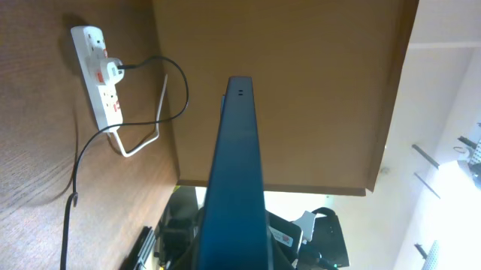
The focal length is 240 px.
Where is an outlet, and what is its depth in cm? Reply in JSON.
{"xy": [89, 41], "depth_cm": 44.1}
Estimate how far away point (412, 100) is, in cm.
220.2
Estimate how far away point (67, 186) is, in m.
0.420
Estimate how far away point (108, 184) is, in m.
0.541
